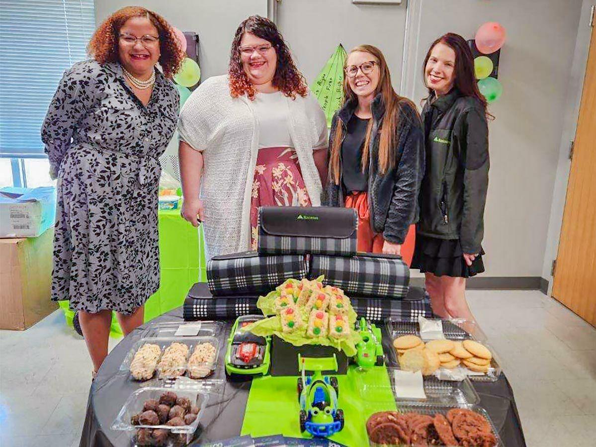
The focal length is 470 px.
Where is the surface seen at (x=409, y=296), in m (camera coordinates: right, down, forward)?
(0.33, 0.22, 1.40)

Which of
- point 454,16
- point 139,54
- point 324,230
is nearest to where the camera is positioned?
point 324,230

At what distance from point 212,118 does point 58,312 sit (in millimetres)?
1979

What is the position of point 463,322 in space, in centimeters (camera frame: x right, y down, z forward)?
(46, 28, 133)

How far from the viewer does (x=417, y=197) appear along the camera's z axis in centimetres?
197

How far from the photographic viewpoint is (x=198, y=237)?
2.74 metres

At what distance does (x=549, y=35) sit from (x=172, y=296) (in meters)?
3.06

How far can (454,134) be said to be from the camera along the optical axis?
1.99 meters

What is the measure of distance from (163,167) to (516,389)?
2.53 meters

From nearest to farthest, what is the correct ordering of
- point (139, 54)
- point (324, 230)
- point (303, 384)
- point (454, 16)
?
point (303, 384) < point (324, 230) < point (139, 54) < point (454, 16)

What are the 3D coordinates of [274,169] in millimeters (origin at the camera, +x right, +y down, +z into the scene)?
(-99, -223, 1972)

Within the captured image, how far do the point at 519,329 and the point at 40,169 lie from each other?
344 centimetres

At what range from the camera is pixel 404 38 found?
10.8 feet

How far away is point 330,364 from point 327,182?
1.15 m

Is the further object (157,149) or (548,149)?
(548,149)

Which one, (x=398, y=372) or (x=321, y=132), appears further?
(x=321, y=132)

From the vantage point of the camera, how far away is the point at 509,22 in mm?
3239

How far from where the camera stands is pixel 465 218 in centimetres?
203

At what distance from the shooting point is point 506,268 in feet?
12.0

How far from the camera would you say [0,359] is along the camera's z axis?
2.51 m

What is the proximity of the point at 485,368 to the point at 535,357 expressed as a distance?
182 cm

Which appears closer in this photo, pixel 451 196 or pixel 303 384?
pixel 303 384

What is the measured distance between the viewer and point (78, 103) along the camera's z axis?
1766 mm
